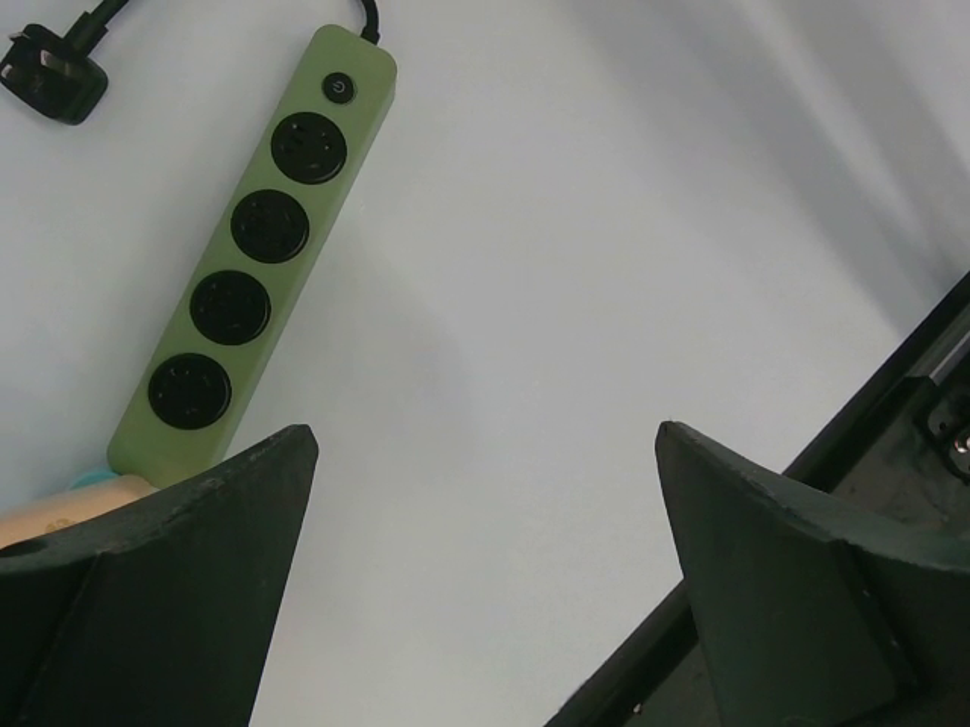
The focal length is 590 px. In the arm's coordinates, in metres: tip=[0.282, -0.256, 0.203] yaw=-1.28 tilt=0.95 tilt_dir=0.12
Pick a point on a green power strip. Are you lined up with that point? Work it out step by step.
Green power strip: at (217, 344)
Going straight down, the gripper lands at: (409, 417)
Error right in the image ≈ -0.097 m
Error up in the image ≈ 0.038 m
Image right, in the arm's axes = (cos(yaw), sin(yaw)) = (cos(-1.28), sin(-1.28)) = (0.287, -0.958)
Image up, in the arm's axes = (-sin(yaw), cos(yaw)) = (0.958, 0.287)
Move = error right * image right + error up * image up = -0.097 * (0.287, -0.958) + 0.038 * (0.958, 0.287) = (0.009, 0.104) m
New position = tip + move = (0.282, -0.256) + (0.009, 0.104) = (0.291, -0.152) m
Length of the move = sqrt(0.009^2 + 0.104^2) = 0.104 m
Lined up (within 0.02 m)? 0.104 >= 0.02, so no
